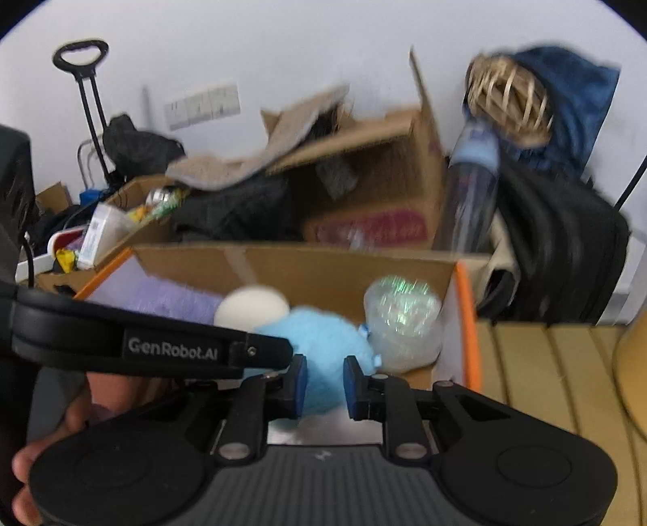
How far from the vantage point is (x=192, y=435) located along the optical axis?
2.51 inches

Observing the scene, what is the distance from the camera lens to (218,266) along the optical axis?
0.815 ft

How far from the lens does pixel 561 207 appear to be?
0.219 meters

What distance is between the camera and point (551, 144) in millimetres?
403

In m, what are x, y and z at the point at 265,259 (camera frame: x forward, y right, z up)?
(0.233, -0.047, 0.027)

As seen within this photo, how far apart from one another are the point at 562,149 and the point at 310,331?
0.596 meters

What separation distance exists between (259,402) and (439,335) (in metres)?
0.128

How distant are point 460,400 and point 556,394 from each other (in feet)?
0.541

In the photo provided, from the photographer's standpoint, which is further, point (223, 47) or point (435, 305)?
point (223, 47)

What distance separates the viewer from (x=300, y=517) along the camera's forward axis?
0.038 metres

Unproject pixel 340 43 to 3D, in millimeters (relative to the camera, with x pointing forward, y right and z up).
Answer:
(523, 36, 582)

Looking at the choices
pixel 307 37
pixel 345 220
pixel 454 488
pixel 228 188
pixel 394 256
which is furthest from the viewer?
pixel 307 37

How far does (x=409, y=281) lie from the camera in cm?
20.1

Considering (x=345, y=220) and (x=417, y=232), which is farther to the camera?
(x=345, y=220)

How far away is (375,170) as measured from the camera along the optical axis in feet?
1.174

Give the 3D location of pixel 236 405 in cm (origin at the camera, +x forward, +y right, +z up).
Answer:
(7.8, -2.5, -3.2)

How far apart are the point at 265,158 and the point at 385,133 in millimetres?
151

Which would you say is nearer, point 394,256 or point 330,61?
point 394,256

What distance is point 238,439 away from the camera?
0.202 feet

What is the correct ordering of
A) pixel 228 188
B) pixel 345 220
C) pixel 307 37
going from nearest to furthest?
1. pixel 228 188
2. pixel 345 220
3. pixel 307 37

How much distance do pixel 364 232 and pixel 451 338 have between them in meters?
0.235

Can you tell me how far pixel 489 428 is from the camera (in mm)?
61

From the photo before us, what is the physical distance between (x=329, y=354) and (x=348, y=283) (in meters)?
0.089
